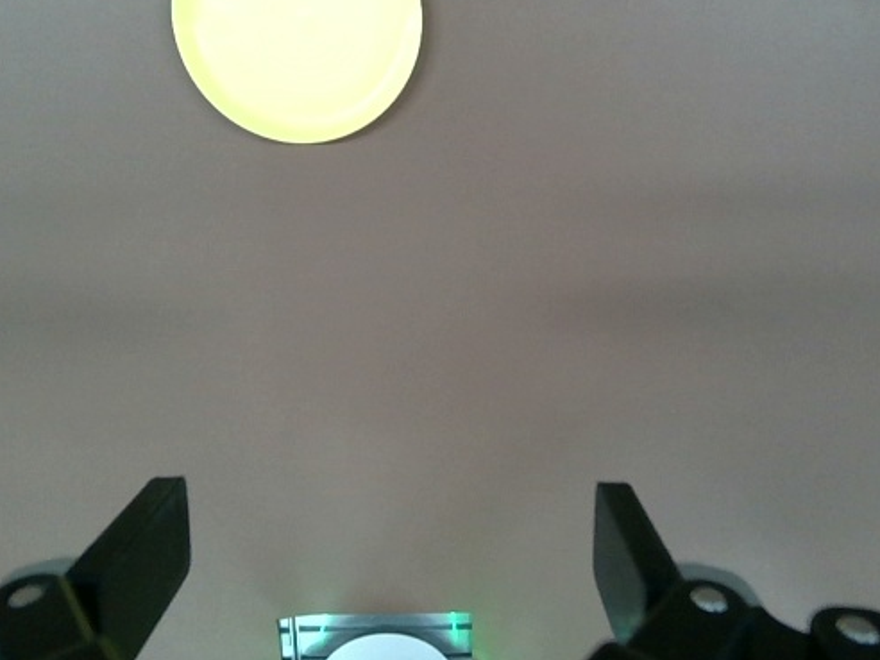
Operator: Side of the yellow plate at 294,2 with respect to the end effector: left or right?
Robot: Easy: left.
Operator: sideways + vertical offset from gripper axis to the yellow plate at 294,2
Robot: Move the gripper 9.9 cm left and 20.2 cm up.
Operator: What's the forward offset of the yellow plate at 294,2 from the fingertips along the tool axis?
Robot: The yellow plate at 294,2: 38.4 cm.
